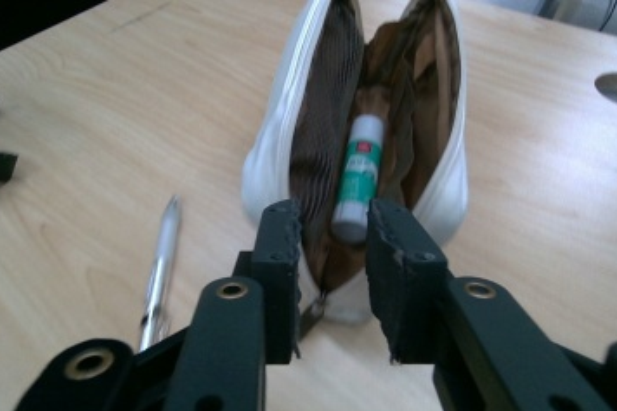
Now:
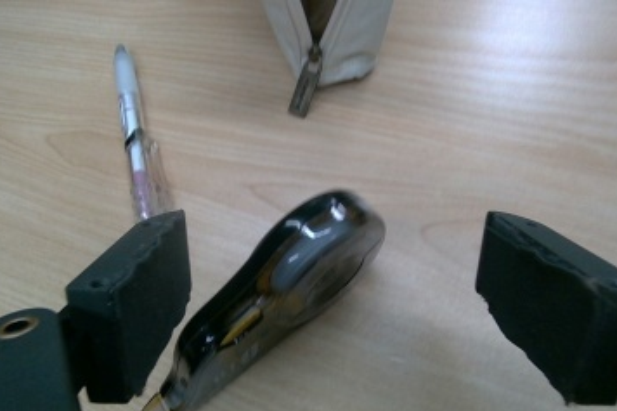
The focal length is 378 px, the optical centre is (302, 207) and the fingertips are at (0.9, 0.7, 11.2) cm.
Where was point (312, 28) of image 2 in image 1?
[322, 286]
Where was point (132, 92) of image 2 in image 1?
[166, 259]
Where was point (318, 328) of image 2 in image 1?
out of view
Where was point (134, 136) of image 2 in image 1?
[151, 314]
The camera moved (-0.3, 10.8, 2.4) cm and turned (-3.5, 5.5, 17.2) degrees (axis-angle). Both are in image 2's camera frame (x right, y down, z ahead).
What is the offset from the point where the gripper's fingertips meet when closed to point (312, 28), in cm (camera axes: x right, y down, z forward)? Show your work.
In image 1: (322, 286)
Lens distortion: small
Without the rotation = (322, 286) rotated by (3.5, -5.5, -17.2) degrees = (305, 258)
Parallax in y = 258 - 28 = 230 px
Pixels from centre = 258 - 207 = 51 px
Depth = (focal length * move down - pixels from centre * move ahead) / parallax = (378 * 10.8 - 51 * 2.4) / 230 = (4082.4 - 122.4) / 230 = 3960 / 230 = 17.2 cm
Right of the camera = (x - centre x) * depth / focal length = (312 - 302) * 17.2 / 378 = 0.5 cm
Down from the camera = (y - centre y) * depth / focal length = (28 - 207) * 17.2 / 378 = -8.1 cm
Offset = (right, down, depth) - fingertips = (0.5, -8.1, 17.2) - (0.9, 0.7, 11.2) = (-0.4, -8.8, 6.0) cm
Would the fingertips close on that exact spot? no
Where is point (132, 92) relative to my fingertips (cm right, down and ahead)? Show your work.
In image 1: (166, 259)
Lens distortion: small
Without the rotation = (166, 259) rotated by (3.5, -5.5, -17.2) degrees = (145, 282)
Parallax in y = 282 - 92 = 190 px
Pixels from centre = 282 - 207 = 75 px
Depth = (focal length * move down - pixels from centre * move ahead) / parallax = (378 * 10.8 - 75 * 2.4) / 190 = (4082.4 - 180) / 190 = 3902.4 / 190 = 20.5 cm
Right of the camera = (x - centre x) * depth / focal length = (132 - 302) * 20.5 / 378 = -9.2 cm
Down from the camera = (y - centre y) * depth / focal length = (92 - 207) * 20.5 / 378 = -6.2 cm
Offset = (right, down, depth) - fingertips = (-9.2, -6.2, 20.5) - (0.9, 0.7, 11.2) = (-10.1, -6.9, 9.3) cm
Would the fingertips close on that exact spot? no
